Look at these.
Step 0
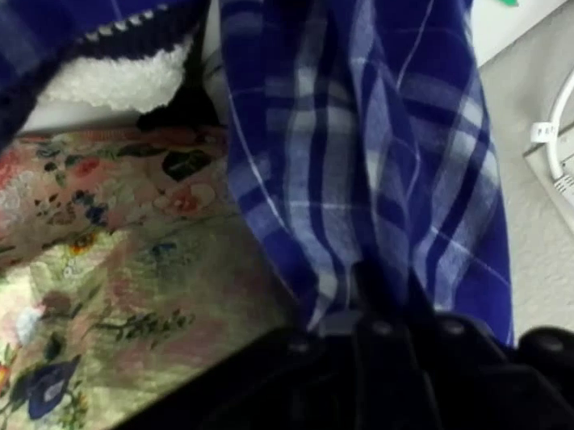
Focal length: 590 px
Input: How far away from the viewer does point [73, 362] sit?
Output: 0.233 m
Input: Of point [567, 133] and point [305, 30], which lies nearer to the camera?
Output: point [305, 30]
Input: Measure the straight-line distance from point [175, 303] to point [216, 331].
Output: 0.024 m
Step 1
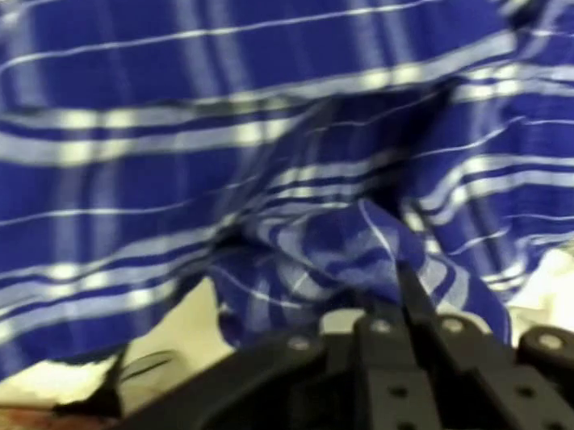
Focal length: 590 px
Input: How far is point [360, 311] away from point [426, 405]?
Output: 0.052 m
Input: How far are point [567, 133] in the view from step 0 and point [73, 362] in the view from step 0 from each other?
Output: 0.427 m
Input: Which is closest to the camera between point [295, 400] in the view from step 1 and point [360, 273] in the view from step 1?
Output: point [295, 400] in the view from step 1
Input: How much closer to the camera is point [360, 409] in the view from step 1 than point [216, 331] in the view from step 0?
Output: 0.143 m
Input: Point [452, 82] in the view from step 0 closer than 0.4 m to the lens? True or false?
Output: true
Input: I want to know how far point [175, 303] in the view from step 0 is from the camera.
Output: 0.250 m
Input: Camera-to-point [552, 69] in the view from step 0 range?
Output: 0.518 m
